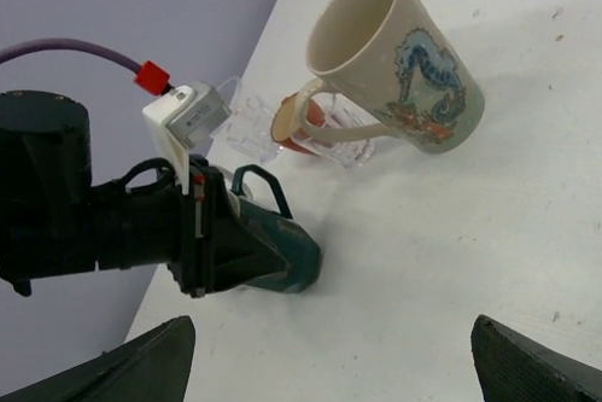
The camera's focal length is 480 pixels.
Guess how far the mug near (377,51) is from the lens. Roughly is fine. Don't use digits. Thirty-two centimetres.
Is the gripper's aim off the mug near (377,51) by no more than 2.4 centimetres? No.
